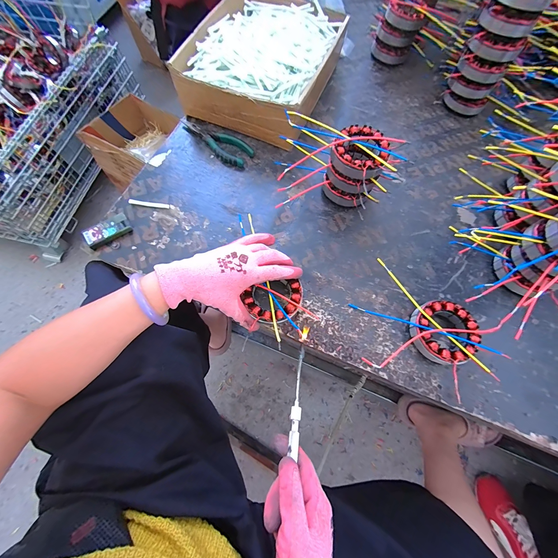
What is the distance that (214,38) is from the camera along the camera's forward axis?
473 mm

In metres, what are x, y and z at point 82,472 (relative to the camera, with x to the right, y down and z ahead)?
(-0.239, 0.235, 0.310)

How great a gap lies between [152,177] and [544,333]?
682 millimetres

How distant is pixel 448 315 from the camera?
37.4 centimetres

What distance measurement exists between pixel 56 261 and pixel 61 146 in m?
0.431

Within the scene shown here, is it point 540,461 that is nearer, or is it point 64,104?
point 540,461

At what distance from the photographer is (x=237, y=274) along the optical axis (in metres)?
0.315

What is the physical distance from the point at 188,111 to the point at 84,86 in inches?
29.06

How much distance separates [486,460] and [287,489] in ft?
2.861

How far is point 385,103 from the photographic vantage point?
0.568m

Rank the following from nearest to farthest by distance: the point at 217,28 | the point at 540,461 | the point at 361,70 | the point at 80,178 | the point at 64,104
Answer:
the point at 217,28
the point at 361,70
the point at 540,461
the point at 64,104
the point at 80,178

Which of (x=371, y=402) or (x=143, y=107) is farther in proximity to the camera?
(x=143, y=107)

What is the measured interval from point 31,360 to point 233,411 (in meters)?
0.684

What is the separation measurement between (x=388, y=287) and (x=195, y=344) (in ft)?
1.053

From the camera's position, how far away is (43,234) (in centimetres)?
88.8

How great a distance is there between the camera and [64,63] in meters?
0.826

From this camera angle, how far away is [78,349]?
270 millimetres

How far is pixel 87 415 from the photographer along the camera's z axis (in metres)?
0.306

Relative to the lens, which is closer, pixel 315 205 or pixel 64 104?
pixel 315 205

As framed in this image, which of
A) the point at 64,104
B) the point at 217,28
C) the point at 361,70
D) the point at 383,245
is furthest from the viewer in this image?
the point at 64,104

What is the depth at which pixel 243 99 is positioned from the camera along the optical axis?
0.426 metres

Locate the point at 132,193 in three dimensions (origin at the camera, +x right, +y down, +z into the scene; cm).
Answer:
(-25.0, -14.5, 43.4)

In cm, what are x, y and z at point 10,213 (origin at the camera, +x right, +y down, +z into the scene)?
(-81.6, -19.9, 77.6)
